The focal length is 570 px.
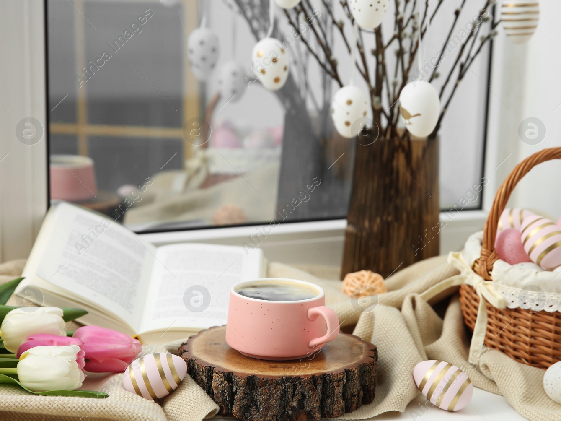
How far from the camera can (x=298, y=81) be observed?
1.22m

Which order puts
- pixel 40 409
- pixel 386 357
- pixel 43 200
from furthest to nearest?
pixel 43 200
pixel 386 357
pixel 40 409

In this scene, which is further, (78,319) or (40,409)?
(78,319)

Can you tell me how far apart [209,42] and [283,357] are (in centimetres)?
71

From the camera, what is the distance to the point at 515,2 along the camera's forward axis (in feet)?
3.00

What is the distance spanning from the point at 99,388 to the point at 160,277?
0.29 m

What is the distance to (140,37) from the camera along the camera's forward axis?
1.11 metres

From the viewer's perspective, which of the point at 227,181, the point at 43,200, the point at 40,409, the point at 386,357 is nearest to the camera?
the point at 40,409

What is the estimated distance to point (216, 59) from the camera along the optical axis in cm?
116

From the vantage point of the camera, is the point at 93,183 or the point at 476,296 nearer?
the point at 476,296

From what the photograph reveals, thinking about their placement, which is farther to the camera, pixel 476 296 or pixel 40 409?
pixel 476 296

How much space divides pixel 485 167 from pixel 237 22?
66 centimetres

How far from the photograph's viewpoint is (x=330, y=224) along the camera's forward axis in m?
1.25

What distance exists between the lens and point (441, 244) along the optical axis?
1.27 metres

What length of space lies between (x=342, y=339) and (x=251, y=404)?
168 mm

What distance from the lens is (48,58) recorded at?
3.42 ft

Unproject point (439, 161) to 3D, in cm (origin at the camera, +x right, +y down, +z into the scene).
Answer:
(30, -9, 110)

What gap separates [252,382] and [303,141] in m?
0.71

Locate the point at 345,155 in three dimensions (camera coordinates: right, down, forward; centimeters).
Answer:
(14, -12, 127)

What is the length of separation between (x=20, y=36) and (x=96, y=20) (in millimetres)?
159

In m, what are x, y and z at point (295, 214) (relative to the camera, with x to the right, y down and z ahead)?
(0.03, 0.01, 1.26)

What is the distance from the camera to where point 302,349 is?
0.65 m

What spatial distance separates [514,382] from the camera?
2.34 feet
